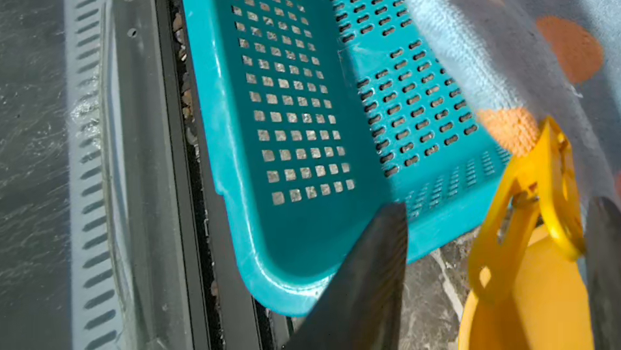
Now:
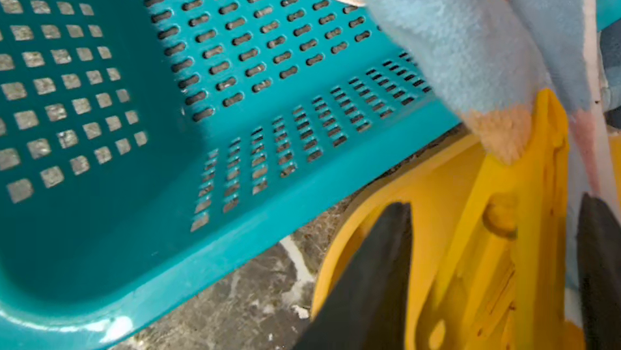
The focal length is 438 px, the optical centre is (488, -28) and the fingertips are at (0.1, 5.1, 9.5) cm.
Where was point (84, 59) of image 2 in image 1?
[319, 122]
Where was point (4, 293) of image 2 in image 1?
[265, 260]
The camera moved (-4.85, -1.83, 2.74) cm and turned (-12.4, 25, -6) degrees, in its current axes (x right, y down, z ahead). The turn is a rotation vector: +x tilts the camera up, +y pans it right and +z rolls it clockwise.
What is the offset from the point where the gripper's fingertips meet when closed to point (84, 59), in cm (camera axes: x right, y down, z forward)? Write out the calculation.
Match in image 1: (319, 122)
Lens distortion: small
Corrected for the turn = (319, 122) rotated by (12.4, -25, 6) degrees = (37, 18)
Shift in x = 37 - 84 = -47 px
Pixels from centre = 37 - 488 = -451 px
Depth = (focal length * move right - pixels from centre * move ahead) / shift = (438 * (-4.85) - (-451) * 2.74) / (-47) = (-2124.3 - (-1235.74)) / (-47) = -888.56 / (-47) = 18.9 cm
Right of the camera: about -17.6 cm
Down from the camera: about 3.4 cm
Offset = (right, down, depth) - fingertips = (-17.6, 3.4, 18.9) - (0.1, 5.1, 9.5) = (-17.7, -1.7, 9.4) cm
Between the fingers? no
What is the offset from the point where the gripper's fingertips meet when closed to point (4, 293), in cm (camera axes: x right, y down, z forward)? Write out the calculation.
Match in image 1: (265, 260)
Lens distortion: small
Corrected for the turn = (265, 260) rotated by (12.4, -25, 6) degrees = (-48, 184)
Shift in y = 184 - 293 = -109 px
Pixels from centre = 184 - (-28) = 212 px
Depth = (focal length * move down - pixels from centre * move ahead) / shift = (438 * (-1.83) - 212 * 2.74) / (-109) = (-801.54 - 580.88) / (-109) = -1382.42 / (-109) = 12.7 cm
Right of the camera: about -14.1 cm
Down from the camera: about 8.7 cm
Offset = (right, down, depth) - fingertips = (-14.1, 8.7, 12.7) - (0.1, 5.1, 9.5) = (-14.2, 3.6, 3.2) cm
Between the fingers? no
